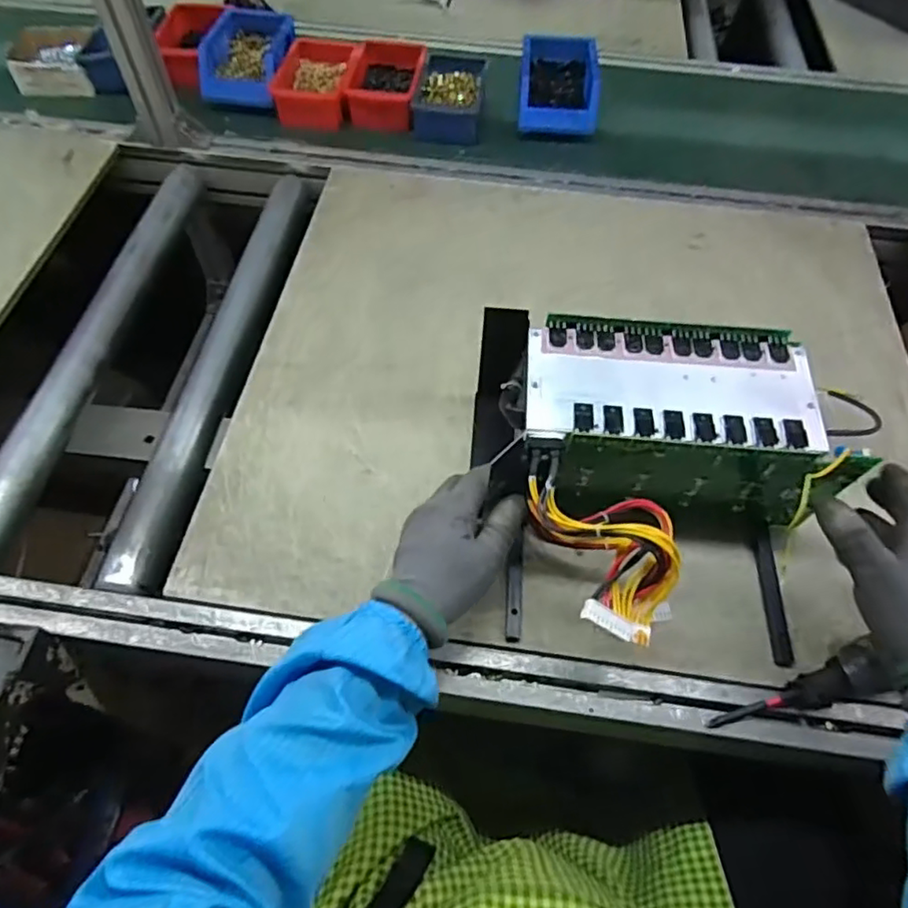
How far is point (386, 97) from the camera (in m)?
0.867
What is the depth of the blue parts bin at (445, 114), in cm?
88.3
